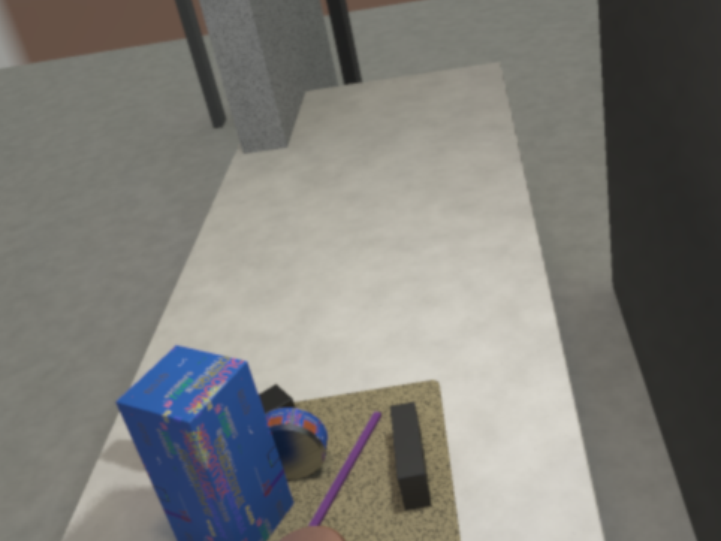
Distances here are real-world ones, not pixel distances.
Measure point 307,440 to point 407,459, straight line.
About 11.7 centimetres.
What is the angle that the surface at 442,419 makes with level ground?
About 2 deg.
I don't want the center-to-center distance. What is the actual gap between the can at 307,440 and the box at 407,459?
About 7.6 centimetres.
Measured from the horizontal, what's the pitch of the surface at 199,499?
About 90 deg.
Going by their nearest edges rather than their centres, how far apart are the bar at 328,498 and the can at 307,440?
About 2.0 centimetres.
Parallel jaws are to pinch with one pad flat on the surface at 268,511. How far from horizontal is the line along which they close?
About 0 deg.
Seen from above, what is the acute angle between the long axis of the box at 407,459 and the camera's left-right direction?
About 88 deg.
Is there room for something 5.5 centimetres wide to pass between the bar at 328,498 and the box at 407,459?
No.
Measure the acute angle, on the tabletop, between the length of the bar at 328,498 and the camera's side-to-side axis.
About 66 deg.
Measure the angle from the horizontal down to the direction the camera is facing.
About 32 deg.
